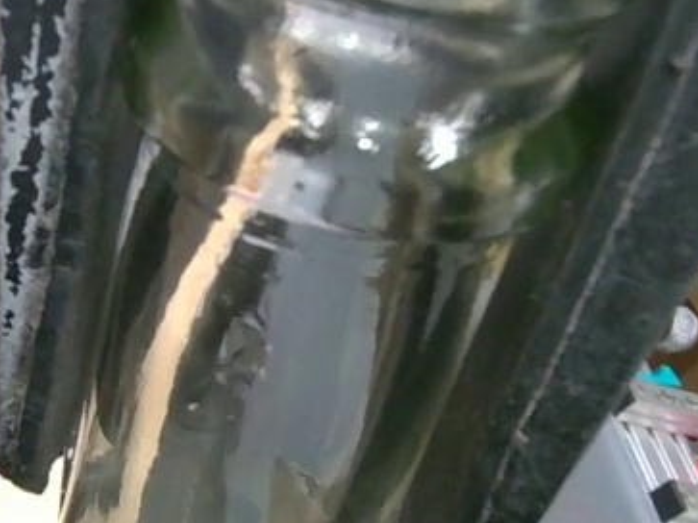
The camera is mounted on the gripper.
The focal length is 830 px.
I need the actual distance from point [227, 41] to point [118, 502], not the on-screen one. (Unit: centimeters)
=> 4.3cm.
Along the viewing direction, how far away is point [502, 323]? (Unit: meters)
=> 0.065m.
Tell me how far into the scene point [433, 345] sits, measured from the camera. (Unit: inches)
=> 2.6in.
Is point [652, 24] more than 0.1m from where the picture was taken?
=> No.
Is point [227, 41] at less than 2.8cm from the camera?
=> No.
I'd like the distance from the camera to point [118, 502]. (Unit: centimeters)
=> 7.3cm.
